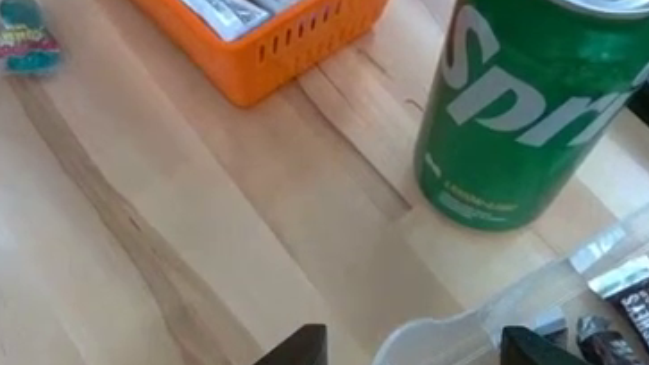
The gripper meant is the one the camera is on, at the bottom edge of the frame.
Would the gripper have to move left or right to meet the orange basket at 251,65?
left
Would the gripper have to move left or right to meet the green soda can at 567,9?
right
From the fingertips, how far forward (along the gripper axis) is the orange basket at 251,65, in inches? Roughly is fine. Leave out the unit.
6
